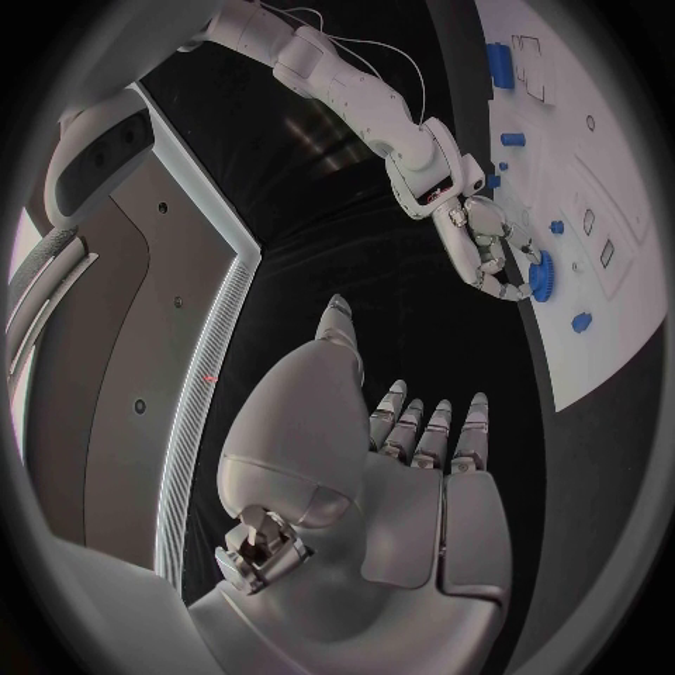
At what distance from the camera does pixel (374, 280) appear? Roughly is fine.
approximately 87 centimeters
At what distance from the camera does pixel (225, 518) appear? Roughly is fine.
approximately 70 centimeters
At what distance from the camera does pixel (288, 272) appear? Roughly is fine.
approximately 122 centimeters
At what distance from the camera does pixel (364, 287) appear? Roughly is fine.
approximately 88 centimeters
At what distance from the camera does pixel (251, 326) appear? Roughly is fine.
approximately 119 centimeters
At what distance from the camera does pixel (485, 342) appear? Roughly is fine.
approximately 55 centimeters
